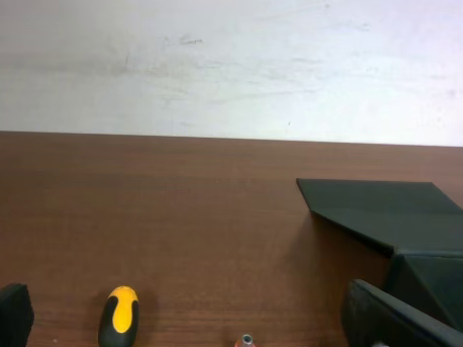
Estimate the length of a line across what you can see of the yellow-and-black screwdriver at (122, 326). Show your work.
Actual size ≈ 2.8 cm
Edge pixels: (100, 323), (137, 328)
Size in the image = sqrt((137 - 100)^2 + (328 - 323)^2) = 37 px
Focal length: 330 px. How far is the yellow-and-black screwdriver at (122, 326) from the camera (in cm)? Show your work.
Distance from the camera = focal length * actual size / size in the image = 330 * 2.8 / 37 = 25.0 cm
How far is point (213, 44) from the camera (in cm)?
54.5
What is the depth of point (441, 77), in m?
0.553
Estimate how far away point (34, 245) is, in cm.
36.3
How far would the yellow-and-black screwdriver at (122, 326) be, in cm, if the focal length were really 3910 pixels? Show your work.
Distance from the camera = focal length * actual size / size in the image = 3910 * 2.8 / 37 = 295.9 cm
